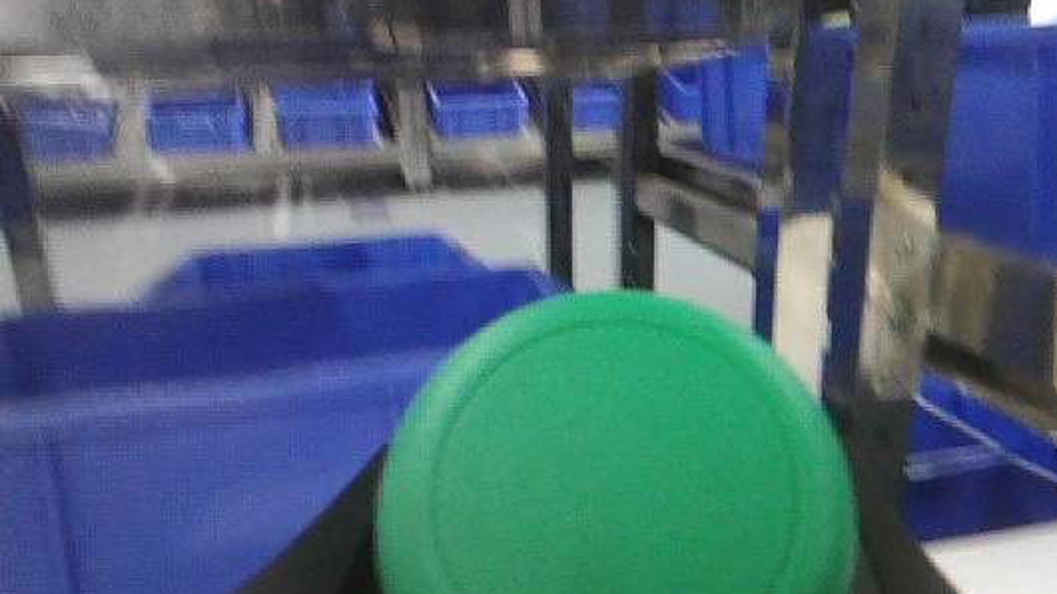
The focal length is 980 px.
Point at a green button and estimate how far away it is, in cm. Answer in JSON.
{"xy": [619, 511], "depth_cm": 7.4}
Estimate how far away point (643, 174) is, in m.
1.28
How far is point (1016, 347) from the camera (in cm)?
62.4
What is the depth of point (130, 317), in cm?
85.5
